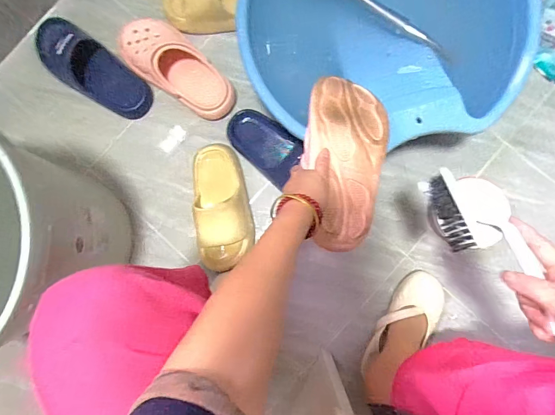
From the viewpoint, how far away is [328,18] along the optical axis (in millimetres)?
623

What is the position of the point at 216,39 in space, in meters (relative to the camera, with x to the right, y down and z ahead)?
(-0.134, -0.367, 0.760)

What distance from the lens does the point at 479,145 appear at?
71.3 cm

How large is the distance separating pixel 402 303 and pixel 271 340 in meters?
0.449

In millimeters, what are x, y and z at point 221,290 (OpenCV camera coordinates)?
(-47, 70, 292)

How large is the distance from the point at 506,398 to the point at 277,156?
21.20 inches

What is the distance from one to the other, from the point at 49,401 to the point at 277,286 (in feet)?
0.618

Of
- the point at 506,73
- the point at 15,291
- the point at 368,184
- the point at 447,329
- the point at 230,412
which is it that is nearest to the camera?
the point at 230,412

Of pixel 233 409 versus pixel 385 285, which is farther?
pixel 385 285

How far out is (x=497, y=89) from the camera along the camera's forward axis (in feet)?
1.835

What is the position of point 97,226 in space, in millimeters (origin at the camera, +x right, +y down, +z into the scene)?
(-306, 33, 589)

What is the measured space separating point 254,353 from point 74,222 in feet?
1.244

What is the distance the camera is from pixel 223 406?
21.2cm

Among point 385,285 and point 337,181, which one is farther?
point 385,285

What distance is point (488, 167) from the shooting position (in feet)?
2.353

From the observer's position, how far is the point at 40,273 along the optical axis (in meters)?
0.417

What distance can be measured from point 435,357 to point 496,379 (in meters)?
0.093

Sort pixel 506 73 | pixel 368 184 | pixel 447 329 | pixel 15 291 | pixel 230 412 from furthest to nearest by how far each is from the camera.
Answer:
pixel 447 329 > pixel 506 73 > pixel 368 184 > pixel 15 291 > pixel 230 412

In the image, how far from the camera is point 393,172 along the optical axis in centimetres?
70.9

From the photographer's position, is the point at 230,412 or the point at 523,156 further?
the point at 523,156

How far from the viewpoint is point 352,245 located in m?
0.457

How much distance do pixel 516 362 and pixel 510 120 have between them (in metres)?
0.492

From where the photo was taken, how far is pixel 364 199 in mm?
473
